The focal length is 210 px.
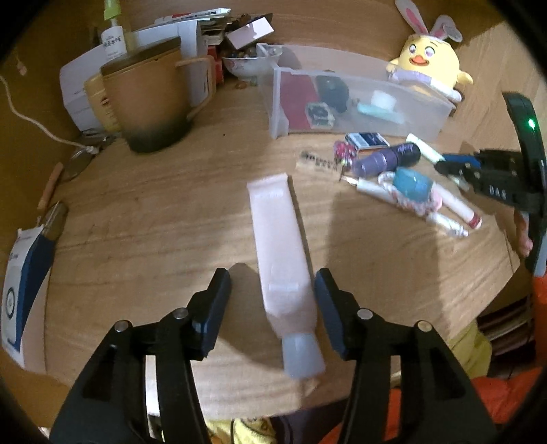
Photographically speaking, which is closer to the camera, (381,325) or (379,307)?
(381,325)

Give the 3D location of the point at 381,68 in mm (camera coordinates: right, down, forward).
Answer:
(196, -277, 267)

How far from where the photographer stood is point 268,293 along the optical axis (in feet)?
0.385

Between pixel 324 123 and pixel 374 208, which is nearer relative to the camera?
pixel 374 208

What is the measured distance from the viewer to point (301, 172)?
0.598 feet

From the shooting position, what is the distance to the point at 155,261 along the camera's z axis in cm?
13.2

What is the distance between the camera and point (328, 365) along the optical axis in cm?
9.8

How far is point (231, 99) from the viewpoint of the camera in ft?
0.878

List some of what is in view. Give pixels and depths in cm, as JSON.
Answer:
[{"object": "brown mug", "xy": [147, 99], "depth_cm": 14.6}, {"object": "bin", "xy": [431, 123], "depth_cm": 20.6}, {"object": "pale pink tube", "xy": [281, 252], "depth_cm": 13.0}]

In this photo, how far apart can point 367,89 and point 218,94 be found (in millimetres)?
224

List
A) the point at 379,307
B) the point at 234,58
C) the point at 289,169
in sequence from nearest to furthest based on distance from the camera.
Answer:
the point at 379,307, the point at 289,169, the point at 234,58

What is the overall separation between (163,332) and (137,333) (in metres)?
0.016

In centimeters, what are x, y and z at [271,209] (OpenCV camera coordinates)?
(-0.1, -0.8, 14.8)

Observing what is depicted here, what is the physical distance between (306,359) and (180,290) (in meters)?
0.088

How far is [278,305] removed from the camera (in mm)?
113

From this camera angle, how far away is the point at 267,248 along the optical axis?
0.435 feet

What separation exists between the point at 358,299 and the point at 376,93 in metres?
0.199

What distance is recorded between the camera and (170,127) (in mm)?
186
